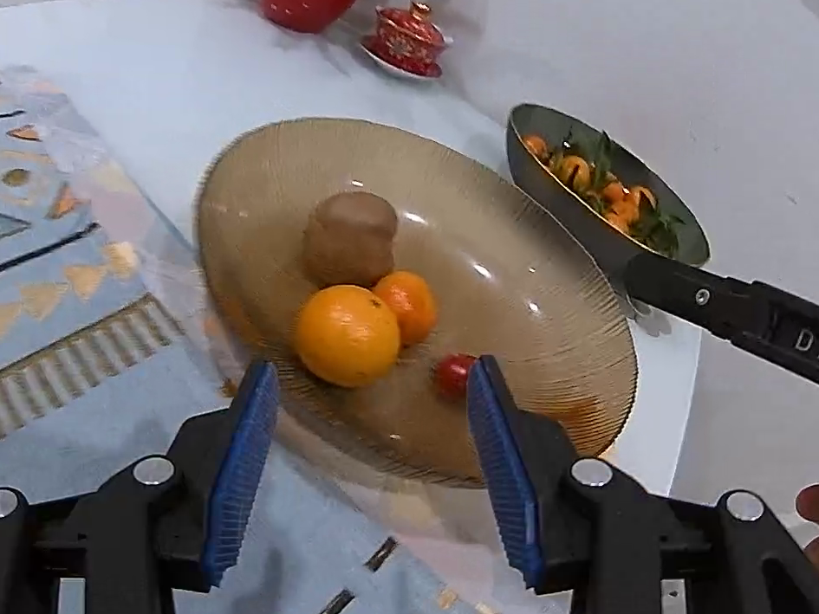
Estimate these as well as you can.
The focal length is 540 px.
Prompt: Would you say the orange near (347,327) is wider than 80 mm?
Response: No.

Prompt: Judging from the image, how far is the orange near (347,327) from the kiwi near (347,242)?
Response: 70 mm.

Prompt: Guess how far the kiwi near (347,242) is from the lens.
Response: 319 mm.

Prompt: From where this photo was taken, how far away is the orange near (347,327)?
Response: 263 mm.

